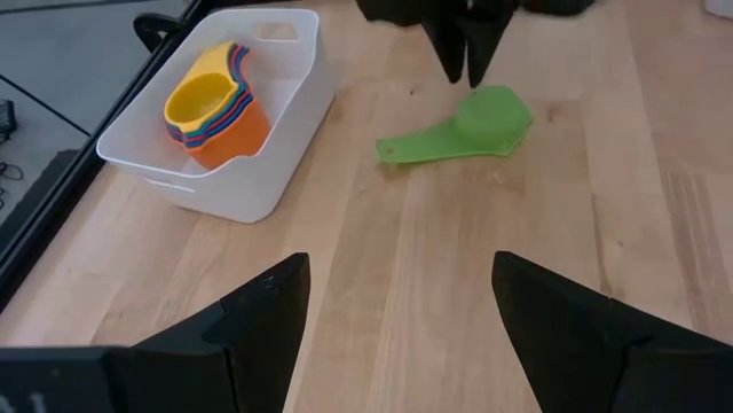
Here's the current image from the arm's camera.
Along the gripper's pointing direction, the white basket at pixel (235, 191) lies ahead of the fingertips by 7in.
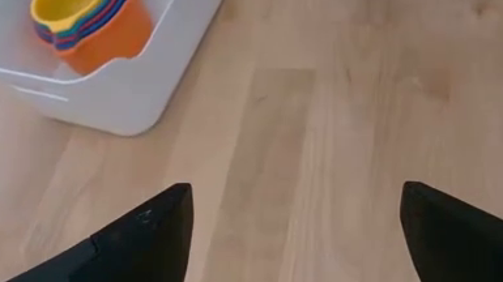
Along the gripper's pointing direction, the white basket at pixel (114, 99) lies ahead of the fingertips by 7in.
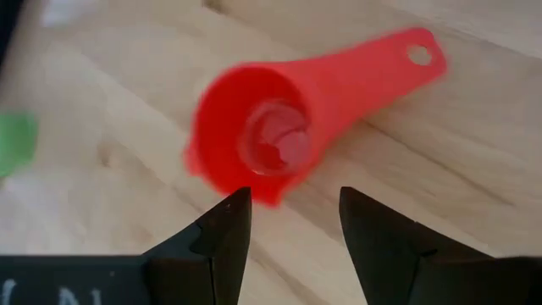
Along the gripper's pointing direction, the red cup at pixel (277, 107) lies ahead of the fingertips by 3in.
